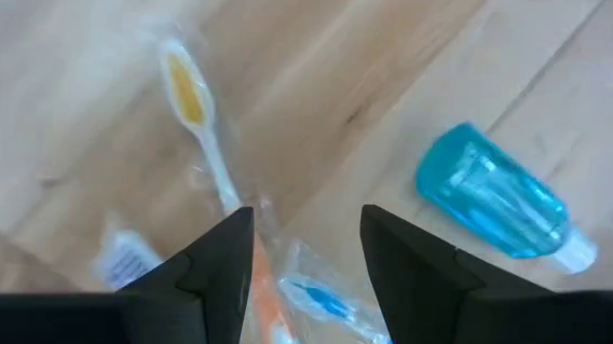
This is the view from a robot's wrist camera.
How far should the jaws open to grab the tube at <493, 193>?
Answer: To grasp the tube at <493, 193>, the gripper must open about 34 mm.
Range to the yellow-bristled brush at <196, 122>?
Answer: From the look of it, the yellow-bristled brush at <196, 122> is 133 mm from the camera.
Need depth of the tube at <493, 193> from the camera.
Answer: Seen from the camera, the tube at <493, 193> lies at a depth of 143 mm.
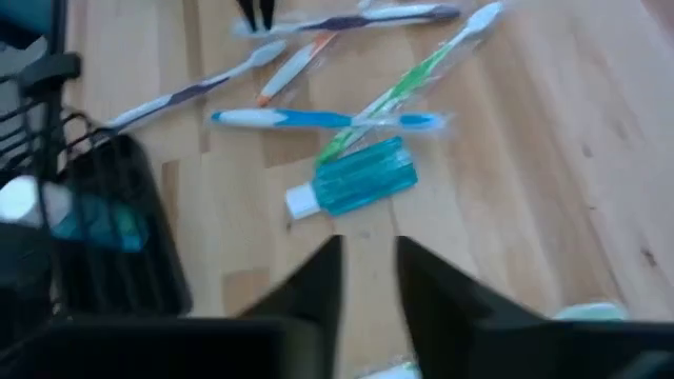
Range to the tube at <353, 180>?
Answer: From the look of it, the tube at <353, 180> is 234 mm from the camera.
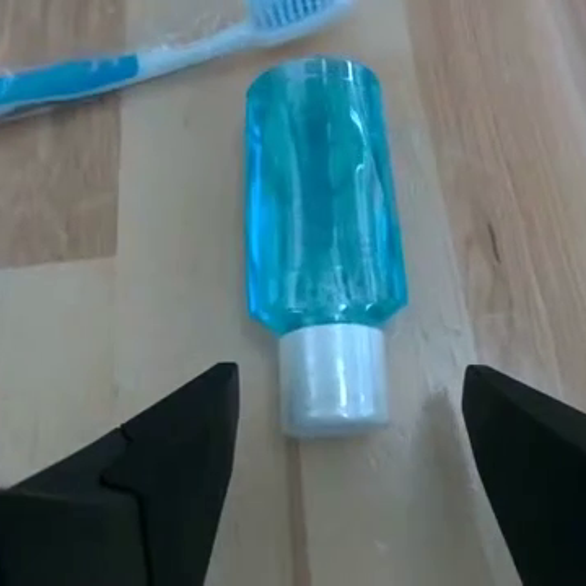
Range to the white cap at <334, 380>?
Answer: From the look of it, the white cap at <334, 380> is 103 mm from the camera.
